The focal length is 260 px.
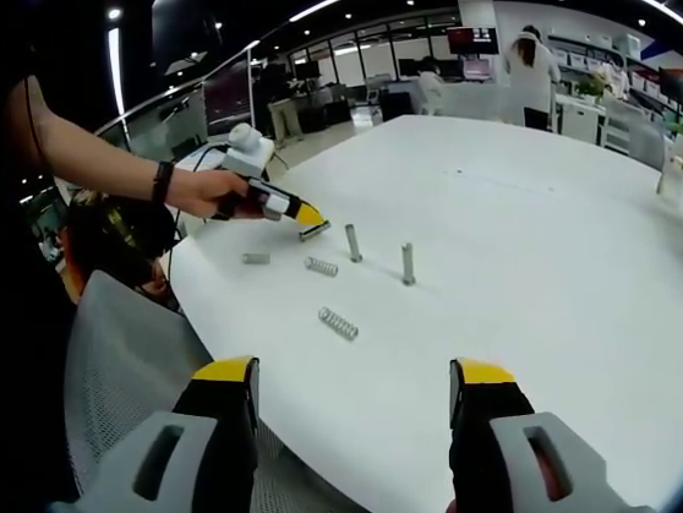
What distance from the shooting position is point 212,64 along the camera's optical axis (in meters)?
3.928

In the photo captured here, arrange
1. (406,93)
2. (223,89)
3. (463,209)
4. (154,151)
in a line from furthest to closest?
(154,151) > (406,93) > (223,89) > (463,209)

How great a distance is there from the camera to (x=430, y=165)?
0.572 meters

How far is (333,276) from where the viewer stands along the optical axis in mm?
353

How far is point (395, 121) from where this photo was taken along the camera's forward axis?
1023 millimetres

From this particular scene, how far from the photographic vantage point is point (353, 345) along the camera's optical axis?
0.264 m

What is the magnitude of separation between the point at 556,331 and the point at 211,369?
309 millimetres

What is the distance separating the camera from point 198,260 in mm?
472

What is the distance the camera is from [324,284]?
0.344 m

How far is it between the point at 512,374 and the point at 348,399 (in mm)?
160

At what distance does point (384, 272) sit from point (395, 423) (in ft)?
0.634

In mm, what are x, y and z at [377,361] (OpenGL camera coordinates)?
(36, -105, -243)

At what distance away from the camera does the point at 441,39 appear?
338.2 cm

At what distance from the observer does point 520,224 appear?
343mm

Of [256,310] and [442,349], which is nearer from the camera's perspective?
[442,349]

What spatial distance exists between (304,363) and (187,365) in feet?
0.570

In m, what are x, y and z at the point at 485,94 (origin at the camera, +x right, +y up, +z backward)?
(0.716, 0.807, -0.965)

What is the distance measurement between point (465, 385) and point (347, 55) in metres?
6.052

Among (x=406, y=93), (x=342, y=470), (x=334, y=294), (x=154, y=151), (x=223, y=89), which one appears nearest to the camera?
(x=342, y=470)

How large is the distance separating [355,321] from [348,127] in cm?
473.6

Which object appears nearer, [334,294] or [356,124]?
[334,294]

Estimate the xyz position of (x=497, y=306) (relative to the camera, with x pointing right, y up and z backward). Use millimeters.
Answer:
(176, -58, -252)

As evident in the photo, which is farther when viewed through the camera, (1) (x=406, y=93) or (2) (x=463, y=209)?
(1) (x=406, y=93)
